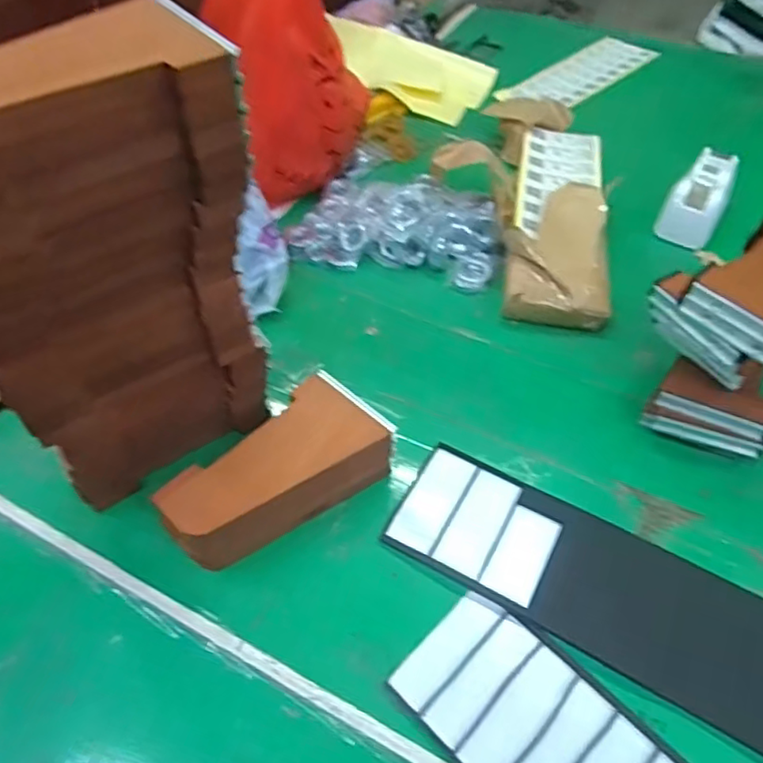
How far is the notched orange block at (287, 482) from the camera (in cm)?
44.5
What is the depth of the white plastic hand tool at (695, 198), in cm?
67.9
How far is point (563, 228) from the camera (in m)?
0.644
